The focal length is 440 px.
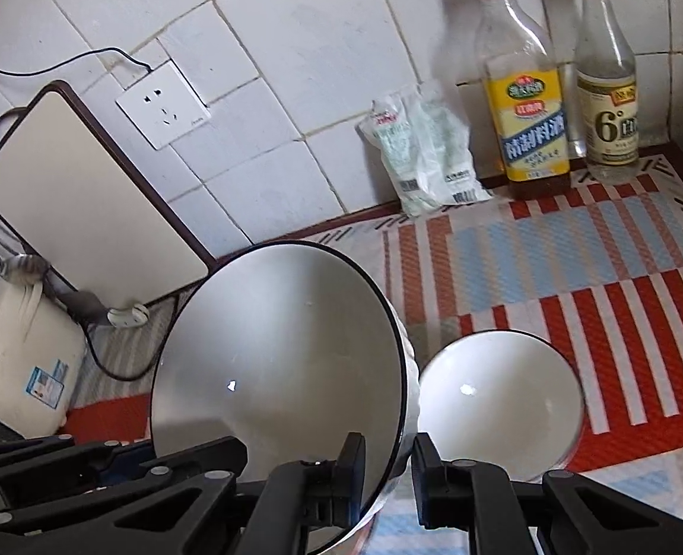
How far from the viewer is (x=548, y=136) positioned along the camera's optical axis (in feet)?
1.32

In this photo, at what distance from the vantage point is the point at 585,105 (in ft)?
1.26

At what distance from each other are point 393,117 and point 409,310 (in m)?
0.21

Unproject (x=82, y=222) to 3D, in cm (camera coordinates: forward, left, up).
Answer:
(55.6, 37.2, 9.1)

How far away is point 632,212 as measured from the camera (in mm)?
404

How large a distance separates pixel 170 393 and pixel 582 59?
0.45m

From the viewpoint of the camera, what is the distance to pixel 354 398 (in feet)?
0.50

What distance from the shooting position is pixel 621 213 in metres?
0.41

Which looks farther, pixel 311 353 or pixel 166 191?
pixel 166 191

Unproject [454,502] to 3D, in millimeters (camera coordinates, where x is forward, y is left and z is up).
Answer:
(86, -24, -49)

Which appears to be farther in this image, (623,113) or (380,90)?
(380,90)

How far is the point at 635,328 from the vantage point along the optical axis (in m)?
0.33

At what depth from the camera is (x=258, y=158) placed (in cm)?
53.1

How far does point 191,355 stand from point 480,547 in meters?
0.14

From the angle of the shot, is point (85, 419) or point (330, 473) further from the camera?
point (85, 419)

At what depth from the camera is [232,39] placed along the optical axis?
1.343 ft

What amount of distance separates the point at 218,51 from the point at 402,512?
1.584 feet
